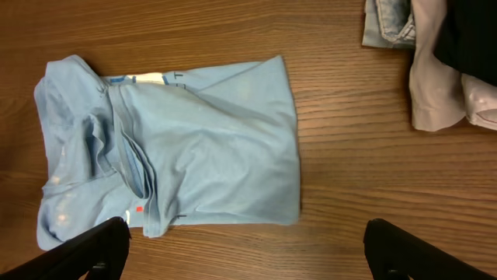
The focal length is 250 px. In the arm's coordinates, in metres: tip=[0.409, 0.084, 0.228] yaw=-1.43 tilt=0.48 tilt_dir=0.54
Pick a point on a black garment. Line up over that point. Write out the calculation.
Black garment: pixel (467, 45)
Going straight down, the gripper lands at: (283, 169)
Gap right in the image ~ 0.145 m
Gap up in the image ~ 0.108 m
Image right, in the arm's axes = (cos(yaw), sin(yaw)) = (cos(-1.43), sin(-1.43)) = (0.140, -0.990)
Image up, in the arm's axes = (-sin(yaw), cos(yaw)) = (0.990, 0.140)
Move = gap right * image right + gap up * image up = 0.145 * (0.140, -0.990) + 0.108 * (0.990, 0.140) = (0.127, -0.128) m
New position = tip + move = (0.409, 0.084) + (0.127, -0.128) = (0.536, -0.044) m
Length of the move = sqrt(0.127**2 + (-0.128)**2) = 0.180 m
Lined up before moving (within 0.02 m)? 0.180 >= 0.02, so no
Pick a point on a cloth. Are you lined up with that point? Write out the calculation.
Cloth: pixel (172, 142)
Going straight down, the gripper lands at: (283, 169)
Gap right in the image ~ -0.159 m
Gap up in the image ~ 0.034 m
Image right, in the arm's axes = (cos(yaw), sin(yaw)) = (cos(-1.43), sin(-1.43)) = (0.140, -0.990)
Image up, in the arm's axes = (-sin(yaw), cos(yaw)) = (0.990, 0.140)
Move = gap right * image right + gap up * image up = -0.159 * (0.140, -0.990) + 0.034 * (0.990, 0.140) = (0.011, 0.162) m
New position = tip + move = (0.409, 0.084) + (0.011, 0.162) = (0.420, 0.246) m
Length of the move = sqrt(0.011**2 + 0.162**2) = 0.162 m
Lined up (within 0.02 m)? 0.162 >= 0.02, so no
